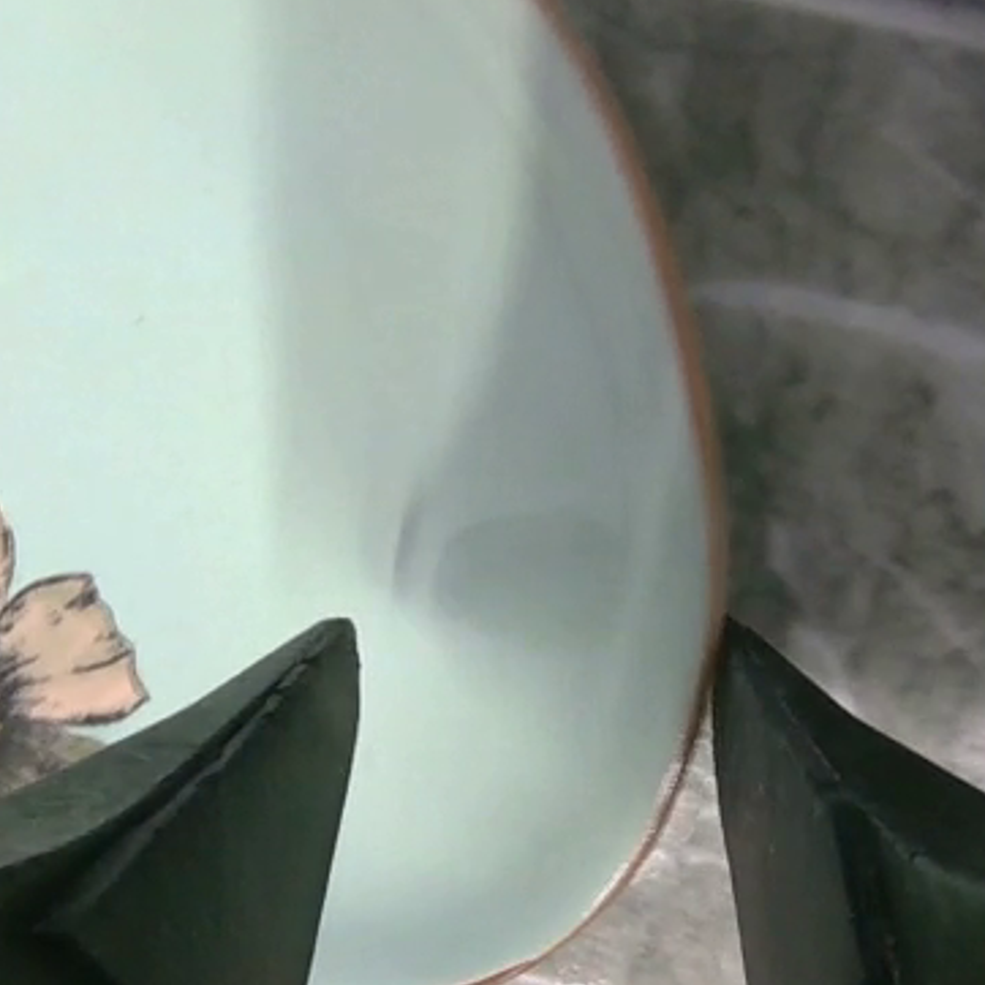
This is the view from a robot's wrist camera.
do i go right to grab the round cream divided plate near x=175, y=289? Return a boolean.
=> False
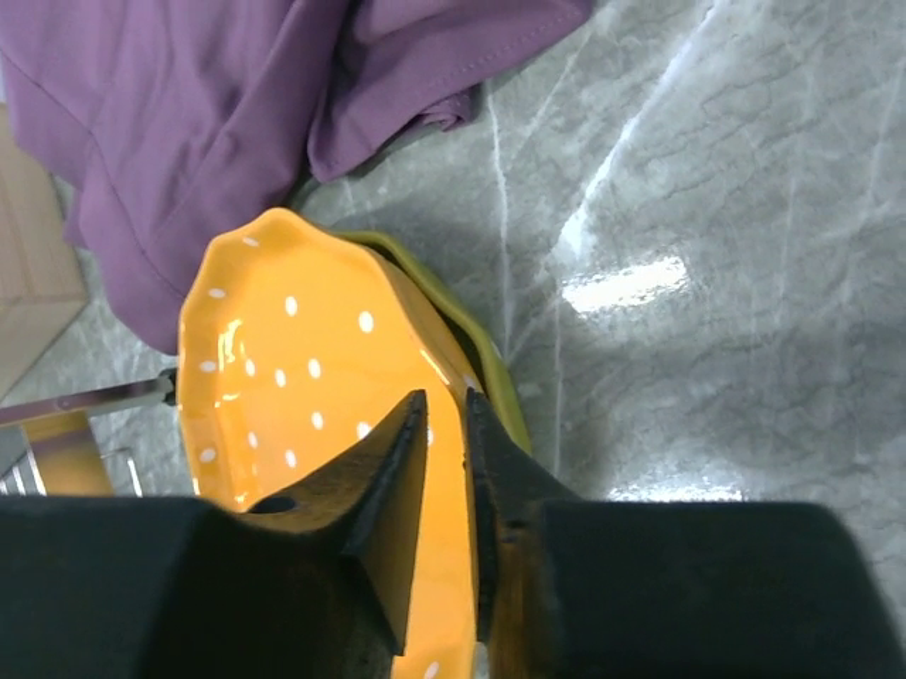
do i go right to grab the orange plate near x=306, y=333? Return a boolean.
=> False
